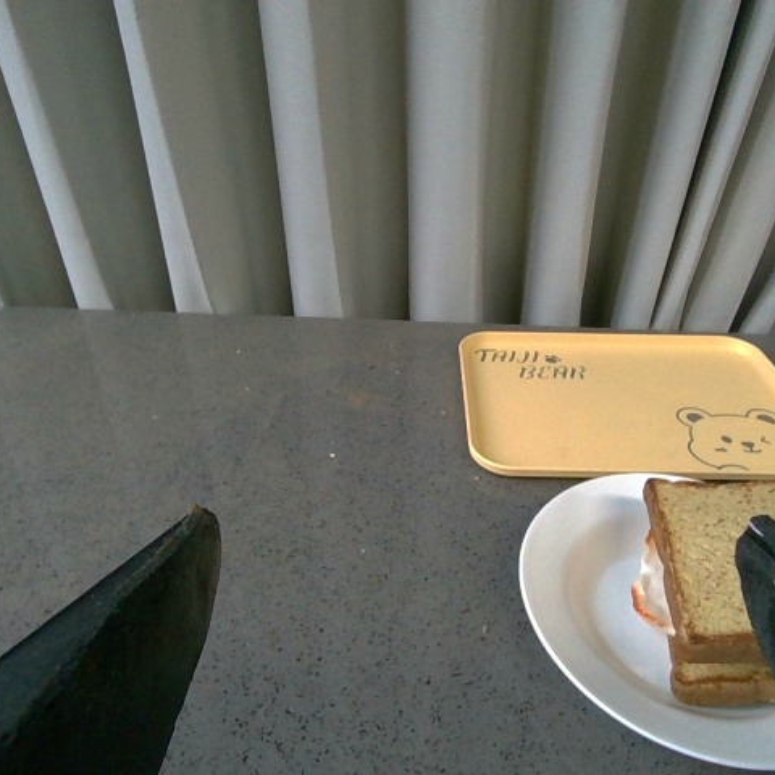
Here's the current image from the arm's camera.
- Determine the left-right offset of the plate at (578, 599) from the fingertips. A rough figure will do.
- Roughly 87 mm right for the plate at (578, 599).
- Seen from my wrist camera, is the plate at (578, 599) above or below my line, and how far? A rough figure will do.
- Jog 223 mm down.
- Tell me whether the jaws would still fall short of the plate at (578, 599) once pushed 130 mm along their axis.
- Yes
